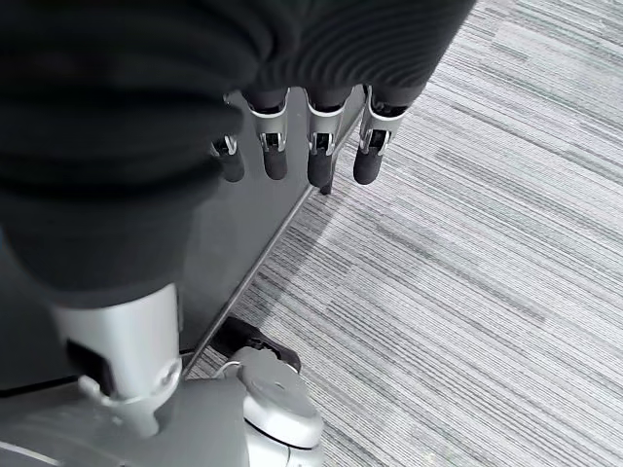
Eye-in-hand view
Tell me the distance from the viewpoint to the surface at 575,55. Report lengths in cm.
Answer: about 68 cm
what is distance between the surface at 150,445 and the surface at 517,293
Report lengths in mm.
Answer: about 619 mm
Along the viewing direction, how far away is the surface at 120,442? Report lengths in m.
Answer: about 0.14 m
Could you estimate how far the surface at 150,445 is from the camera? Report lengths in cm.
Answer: about 14 cm
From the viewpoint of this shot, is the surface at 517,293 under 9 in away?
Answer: no
